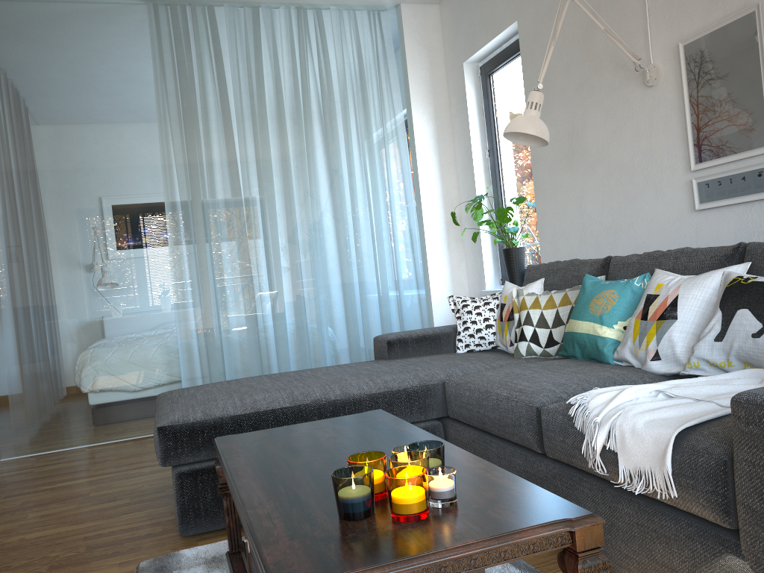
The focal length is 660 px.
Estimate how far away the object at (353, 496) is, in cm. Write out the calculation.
Opposite edges: (353, 465), (353, 520)
True size ≈ 10.1 cm
Size in pixels = 520 - 465 = 55 px
Depth = focal length * true size / size in pixels = 660 * 10.1 / 55 = 121.2 cm
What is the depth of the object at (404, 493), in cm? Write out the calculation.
Opposite edges: (406, 465), (406, 522)
True size ≈ 10.4 cm
Size in pixels = 522 - 465 = 57 px
Depth = focal length * true size / size in pixels = 660 * 10.4 / 57 = 120.4 cm
